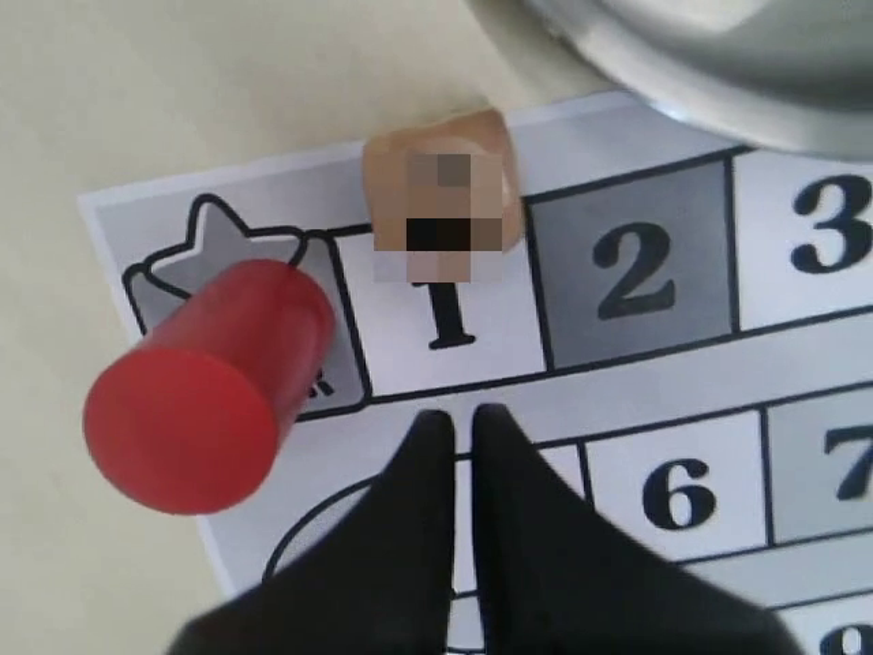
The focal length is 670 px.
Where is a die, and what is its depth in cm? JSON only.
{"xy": [439, 198], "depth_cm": 12.7}
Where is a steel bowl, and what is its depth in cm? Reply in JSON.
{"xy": [709, 82], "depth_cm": 10.7}
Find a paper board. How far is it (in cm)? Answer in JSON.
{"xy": [641, 389], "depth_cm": 17.3}
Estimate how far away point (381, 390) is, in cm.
17.6
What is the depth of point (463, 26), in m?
0.145
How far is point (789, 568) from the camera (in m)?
0.190
